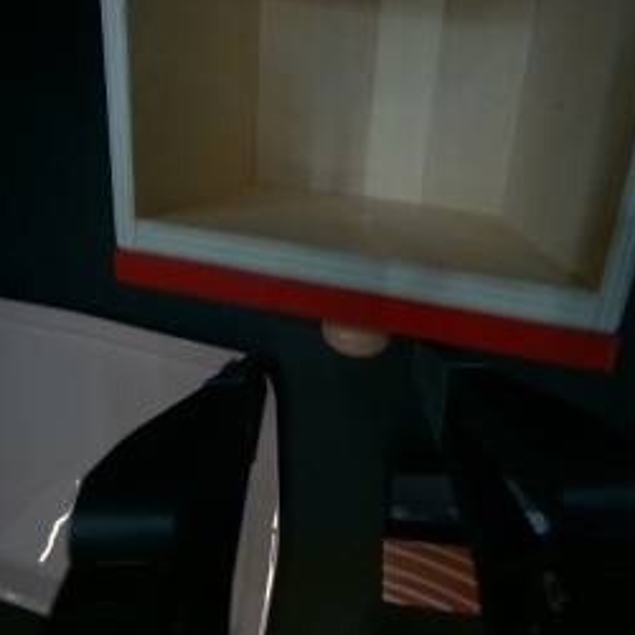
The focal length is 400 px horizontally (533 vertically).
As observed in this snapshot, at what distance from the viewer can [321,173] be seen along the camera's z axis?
161 mm

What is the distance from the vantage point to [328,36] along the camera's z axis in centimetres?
15.1

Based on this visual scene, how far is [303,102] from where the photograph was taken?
0.16 m

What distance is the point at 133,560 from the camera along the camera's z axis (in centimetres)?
7.0

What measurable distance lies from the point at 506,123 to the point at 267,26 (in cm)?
9.5

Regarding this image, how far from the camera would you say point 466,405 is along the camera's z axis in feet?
0.34

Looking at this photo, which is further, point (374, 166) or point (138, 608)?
point (374, 166)

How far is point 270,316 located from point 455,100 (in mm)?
100

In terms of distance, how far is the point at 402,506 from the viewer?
0.18 meters

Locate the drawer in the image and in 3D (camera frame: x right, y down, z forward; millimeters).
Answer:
(369,151), at (20, -49, 156)

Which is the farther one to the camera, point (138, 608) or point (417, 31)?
point (417, 31)

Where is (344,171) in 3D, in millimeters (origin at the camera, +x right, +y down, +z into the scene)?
(11, -44, 159)

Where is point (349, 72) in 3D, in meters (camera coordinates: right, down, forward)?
(0.012, -0.070, 0.152)

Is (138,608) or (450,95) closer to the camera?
(138,608)

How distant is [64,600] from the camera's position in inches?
2.62

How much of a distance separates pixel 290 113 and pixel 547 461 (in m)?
0.13

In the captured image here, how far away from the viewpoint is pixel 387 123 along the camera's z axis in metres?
0.15

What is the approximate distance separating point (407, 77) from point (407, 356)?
84mm
